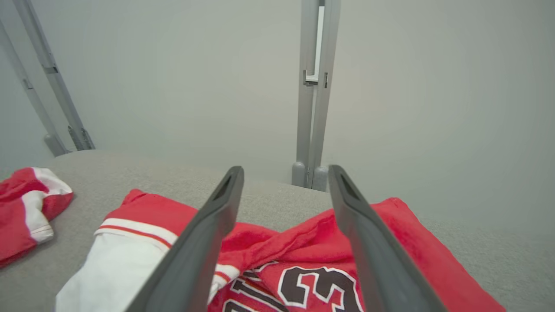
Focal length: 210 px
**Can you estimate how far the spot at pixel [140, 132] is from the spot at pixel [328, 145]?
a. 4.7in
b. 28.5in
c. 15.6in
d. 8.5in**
b.

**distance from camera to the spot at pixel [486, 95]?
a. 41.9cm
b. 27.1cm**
a.

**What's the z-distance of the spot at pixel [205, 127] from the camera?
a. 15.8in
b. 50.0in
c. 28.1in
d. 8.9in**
c.

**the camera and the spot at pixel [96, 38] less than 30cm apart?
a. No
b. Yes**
a.

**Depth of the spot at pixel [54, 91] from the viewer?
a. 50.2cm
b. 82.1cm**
b.

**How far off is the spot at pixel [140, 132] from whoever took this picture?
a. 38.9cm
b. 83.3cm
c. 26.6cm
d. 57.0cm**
b.

